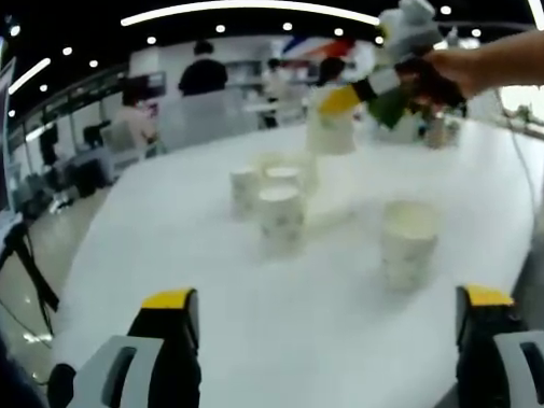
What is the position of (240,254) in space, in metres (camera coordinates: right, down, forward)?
(-0.046, 0.071, 0.319)

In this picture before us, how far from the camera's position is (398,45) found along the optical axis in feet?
0.619

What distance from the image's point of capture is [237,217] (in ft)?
1.342

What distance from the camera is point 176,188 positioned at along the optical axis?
23.23 inches

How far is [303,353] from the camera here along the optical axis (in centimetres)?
17.5

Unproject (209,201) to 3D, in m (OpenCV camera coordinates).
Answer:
(-0.136, -0.004, 0.486)

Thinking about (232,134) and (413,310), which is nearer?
(413,310)

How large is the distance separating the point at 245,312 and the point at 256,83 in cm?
517.7

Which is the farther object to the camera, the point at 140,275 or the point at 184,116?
the point at 184,116

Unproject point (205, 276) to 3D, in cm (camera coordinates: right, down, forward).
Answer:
(-9.2, 9.5, 28.7)

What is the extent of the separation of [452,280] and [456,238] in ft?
0.301

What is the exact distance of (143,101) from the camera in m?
2.348

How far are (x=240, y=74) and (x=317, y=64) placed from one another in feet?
6.231

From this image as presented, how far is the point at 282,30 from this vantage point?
4244 mm

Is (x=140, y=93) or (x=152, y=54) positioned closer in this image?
(x=140, y=93)

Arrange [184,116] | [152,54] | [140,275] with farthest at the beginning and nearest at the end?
[152,54] → [184,116] → [140,275]

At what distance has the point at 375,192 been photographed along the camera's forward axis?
1.383 ft

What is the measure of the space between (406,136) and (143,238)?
2.869 feet

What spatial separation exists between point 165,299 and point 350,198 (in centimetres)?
38.0

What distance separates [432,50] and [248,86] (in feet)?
16.549

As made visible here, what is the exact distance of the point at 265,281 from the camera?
266 mm

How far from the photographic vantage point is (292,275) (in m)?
0.269

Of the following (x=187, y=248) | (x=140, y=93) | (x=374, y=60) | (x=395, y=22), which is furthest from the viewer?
(x=374, y=60)
